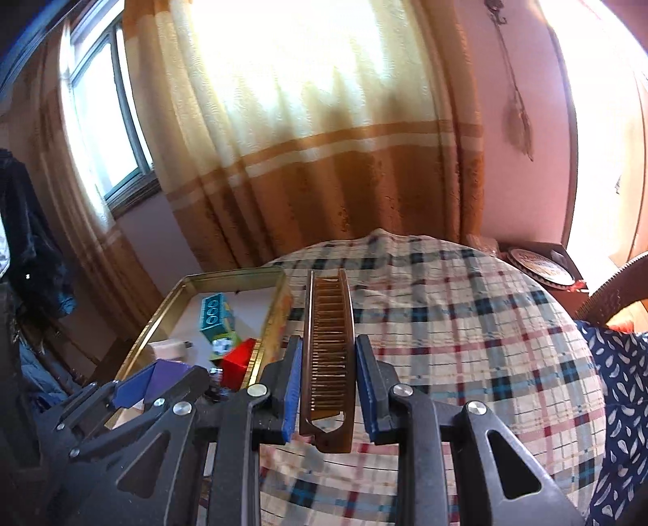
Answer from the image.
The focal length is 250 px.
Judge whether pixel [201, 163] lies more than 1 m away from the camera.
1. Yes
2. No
2
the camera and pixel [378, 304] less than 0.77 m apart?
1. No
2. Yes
2
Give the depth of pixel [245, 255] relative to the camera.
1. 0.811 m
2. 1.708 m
1
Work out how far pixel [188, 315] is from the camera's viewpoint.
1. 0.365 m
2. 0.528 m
1
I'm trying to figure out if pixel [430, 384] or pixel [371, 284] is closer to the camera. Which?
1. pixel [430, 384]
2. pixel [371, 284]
1
